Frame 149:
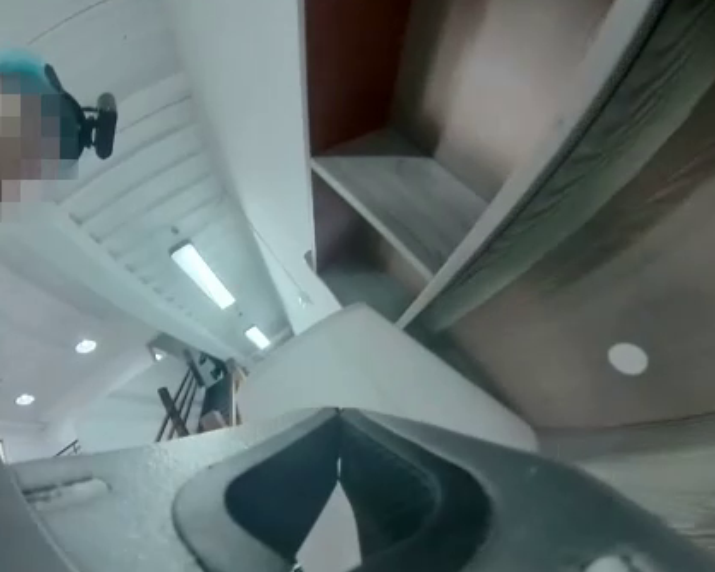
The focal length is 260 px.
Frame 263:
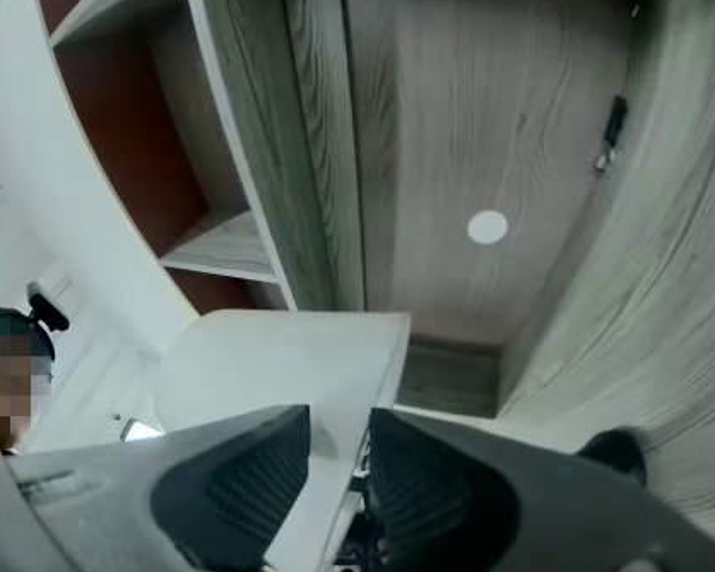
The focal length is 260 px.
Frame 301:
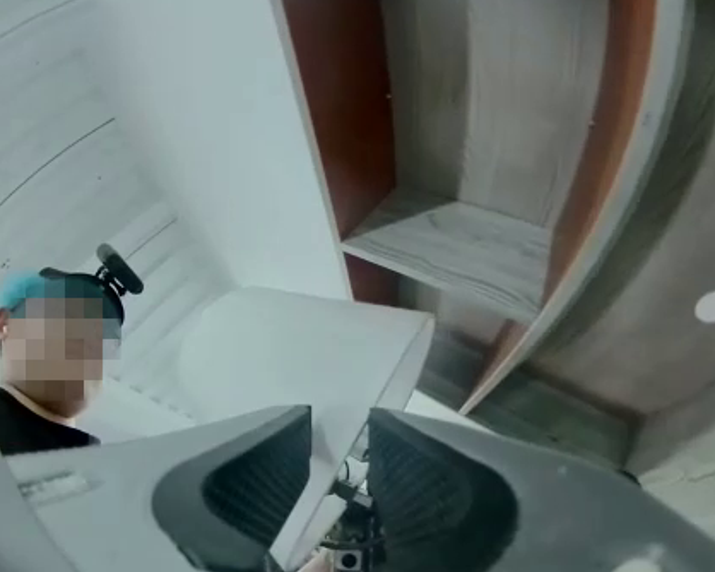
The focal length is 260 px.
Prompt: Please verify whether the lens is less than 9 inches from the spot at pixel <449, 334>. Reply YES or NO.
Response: NO

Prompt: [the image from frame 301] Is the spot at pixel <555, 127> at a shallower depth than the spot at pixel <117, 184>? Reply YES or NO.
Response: YES

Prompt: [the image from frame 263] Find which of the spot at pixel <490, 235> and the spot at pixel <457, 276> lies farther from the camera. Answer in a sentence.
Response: Comparing how far the spot at pixel <490, 235> and the spot at pixel <457, 276> are from the camera, the farther is the spot at pixel <457, 276>.

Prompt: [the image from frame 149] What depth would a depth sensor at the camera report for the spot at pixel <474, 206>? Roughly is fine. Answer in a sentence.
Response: The distance between the lens and the spot at pixel <474, 206> is 11 inches.

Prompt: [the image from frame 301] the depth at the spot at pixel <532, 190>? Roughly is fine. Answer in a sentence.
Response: Relative to the camera, the spot at pixel <532, 190> sits at a depth of 9 inches.

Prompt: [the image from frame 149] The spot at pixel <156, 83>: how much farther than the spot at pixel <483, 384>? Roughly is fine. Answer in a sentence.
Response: From the viewpoint, the spot at pixel <156, 83> is farther than the spot at pixel <483, 384> by approximately 18 inches.

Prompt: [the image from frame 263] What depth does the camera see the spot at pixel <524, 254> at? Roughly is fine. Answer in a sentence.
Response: The range from the camera to the spot at pixel <524, 254> is 12 inches.

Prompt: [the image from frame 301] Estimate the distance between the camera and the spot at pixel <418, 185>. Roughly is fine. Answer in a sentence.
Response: The scene depth at the spot at pixel <418, 185> is 12 inches.

